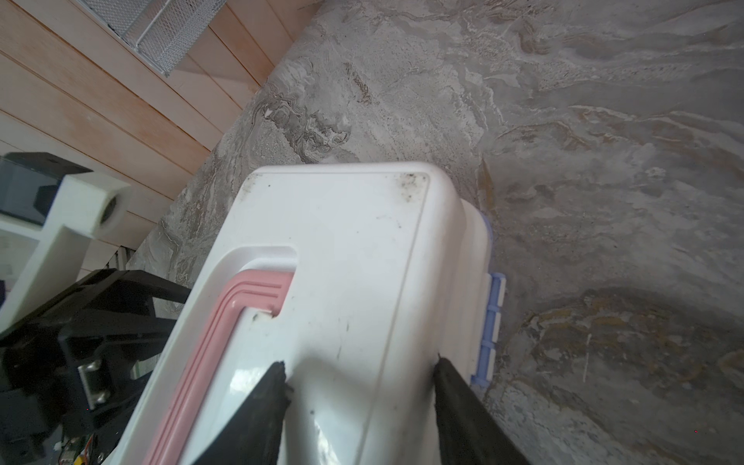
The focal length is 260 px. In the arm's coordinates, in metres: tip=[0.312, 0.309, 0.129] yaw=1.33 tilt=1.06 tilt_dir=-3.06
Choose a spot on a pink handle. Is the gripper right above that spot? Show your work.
Pink handle: pixel (257, 288)
Spot straight below the gripper: (351, 376)
Gap right in the image ≈ -0.049 m
Gap up in the image ≈ 0.036 m
Image right, in the arm's axes = (cos(yaw), sin(yaw)) = (cos(1.33), sin(1.33)) = (0.238, 0.971)
Image up, in the arm's axes = (-sin(yaw), cos(yaw)) = (-0.971, 0.238)
Move = gap right * image right + gap up * image up = -0.049 * (0.238, 0.971) + 0.036 * (-0.971, 0.238) = (-0.047, -0.039) m
Goal = tip + move = (0.312, 0.309) + (-0.047, -0.039) = (0.265, 0.270) m
Length of the move = sqrt((-0.047)^2 + (-0.039)^2) = 0.061 m
Lined up (within 0.02 m)? 0.061 >= 0.02, so no
